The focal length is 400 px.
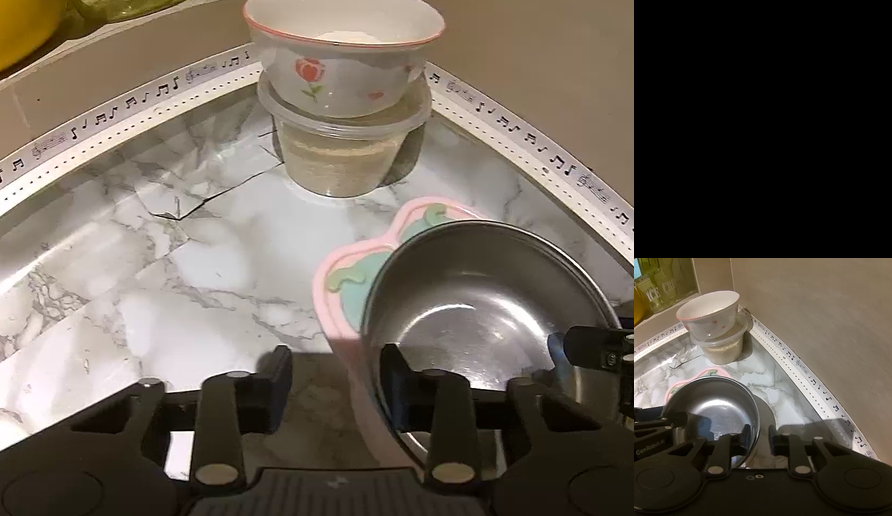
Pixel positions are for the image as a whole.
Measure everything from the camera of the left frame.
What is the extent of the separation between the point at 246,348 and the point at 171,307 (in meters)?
0.05

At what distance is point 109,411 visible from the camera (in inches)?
3.10

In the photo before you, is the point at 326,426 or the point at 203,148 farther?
the point at 203,148

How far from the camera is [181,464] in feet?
0.57

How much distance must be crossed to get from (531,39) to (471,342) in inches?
7.18

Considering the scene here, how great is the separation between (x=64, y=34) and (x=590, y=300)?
1.045 ft

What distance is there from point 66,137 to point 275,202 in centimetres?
14.9

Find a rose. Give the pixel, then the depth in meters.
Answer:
[310,68], 0.184 meters

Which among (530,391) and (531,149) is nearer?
(530,391)

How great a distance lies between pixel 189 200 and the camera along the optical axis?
10.55 inches

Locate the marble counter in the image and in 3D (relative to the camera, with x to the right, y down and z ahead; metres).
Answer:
(152,266), at (-0.103, 0.006, 0.238)

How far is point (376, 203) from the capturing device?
280 mm

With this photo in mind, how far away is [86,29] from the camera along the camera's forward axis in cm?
18.5

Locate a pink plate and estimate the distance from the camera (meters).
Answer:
[341,277], 0.163 meters

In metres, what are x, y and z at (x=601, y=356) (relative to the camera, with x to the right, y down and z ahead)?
(0.120, 0.042, 0.136)

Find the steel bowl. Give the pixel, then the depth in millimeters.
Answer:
(480,299), 184 millimeters

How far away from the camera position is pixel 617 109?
0.17m

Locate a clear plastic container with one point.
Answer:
(346, 153)

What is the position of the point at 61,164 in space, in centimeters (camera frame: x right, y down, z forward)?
(-15.8, -5.7, 20.9)

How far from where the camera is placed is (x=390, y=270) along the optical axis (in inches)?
6.40

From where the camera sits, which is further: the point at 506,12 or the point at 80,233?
the point at 80,233

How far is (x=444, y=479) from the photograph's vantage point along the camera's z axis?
0.06 meters
